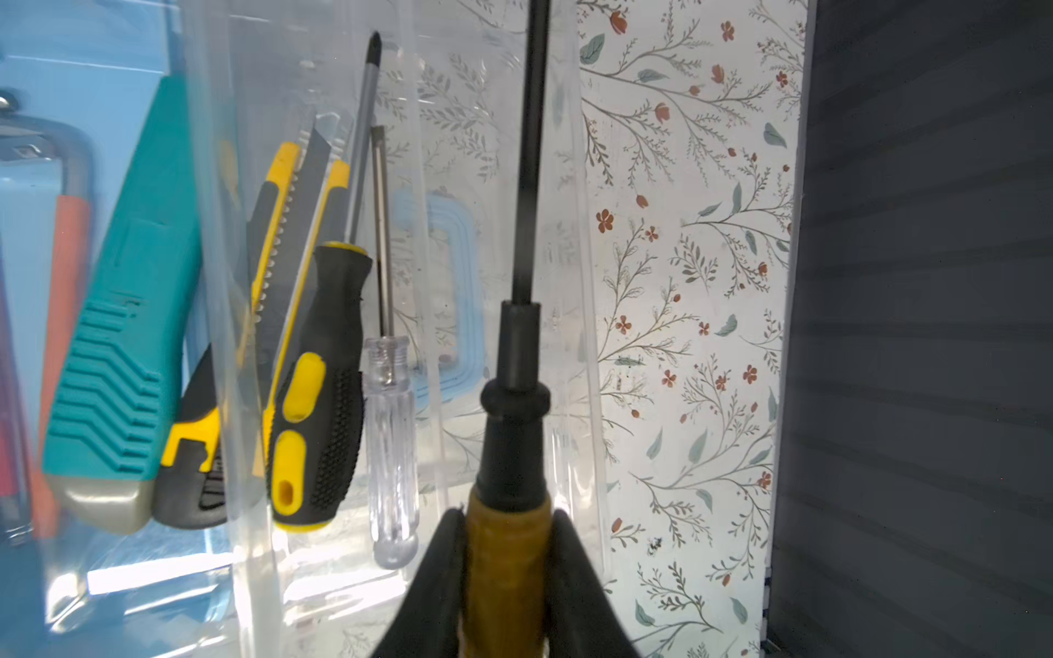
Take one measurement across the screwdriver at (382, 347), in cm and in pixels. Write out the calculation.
Physical span ≈ 1.4 cm
Opposite edges: (365, 348), (408, 347)
Apparent span = sqrt((408 - 365)^2 + (348 - 347)^2) = 43 px
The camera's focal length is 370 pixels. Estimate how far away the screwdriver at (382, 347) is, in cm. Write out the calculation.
Distance = focal length * physical span / apparent span = 370 * 1.4 / 43 = 12.0 cm
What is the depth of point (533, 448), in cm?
8.0
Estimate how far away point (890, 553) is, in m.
0.321
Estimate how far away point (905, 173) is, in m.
0.340
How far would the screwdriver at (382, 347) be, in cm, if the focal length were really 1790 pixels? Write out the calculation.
Distance = focal length * physical span / apparent span = 1790 * 1.4 / 43 = 58.3 cm
